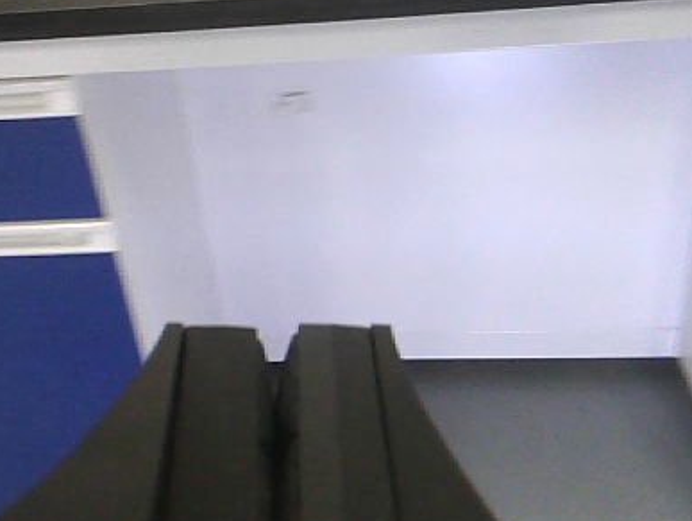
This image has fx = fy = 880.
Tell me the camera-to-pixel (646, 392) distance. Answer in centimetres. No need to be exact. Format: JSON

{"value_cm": 132}

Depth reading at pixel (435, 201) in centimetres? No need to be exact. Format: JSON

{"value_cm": 122}

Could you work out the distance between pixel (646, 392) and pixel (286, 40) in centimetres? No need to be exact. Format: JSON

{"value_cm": 89}

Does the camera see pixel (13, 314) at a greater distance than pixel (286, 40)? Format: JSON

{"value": true}

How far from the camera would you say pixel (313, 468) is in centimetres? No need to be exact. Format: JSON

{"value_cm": 9}

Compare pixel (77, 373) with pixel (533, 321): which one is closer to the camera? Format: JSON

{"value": "pixel (77, 373)"}

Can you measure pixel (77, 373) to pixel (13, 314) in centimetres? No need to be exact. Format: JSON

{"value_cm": 9}

